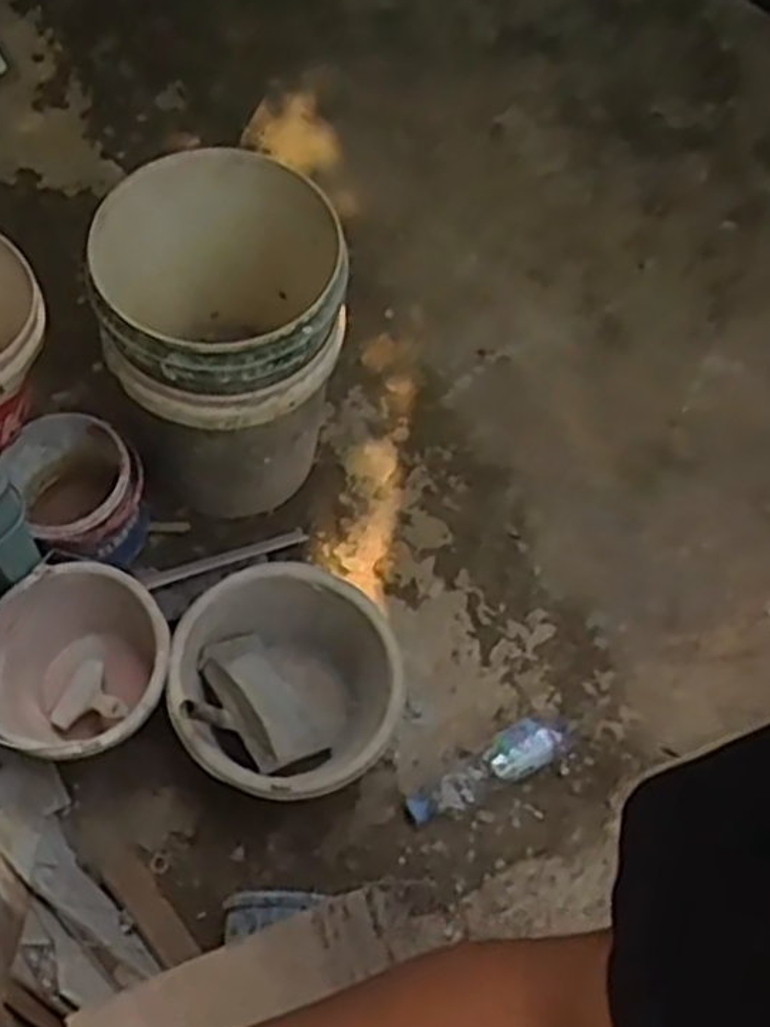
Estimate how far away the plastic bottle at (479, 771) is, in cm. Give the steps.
Opposite edges: (407, 817), (564, 727)
Actual size ≈ 24.7 cm
Size in pixels = √((564 - 407)² + (817 - 727)²) = 181 px
Focal length ≈ 980 px
Depth = focal length · actual size / size in pixels = 980 · 24.7 / 181 = 133.7 cm
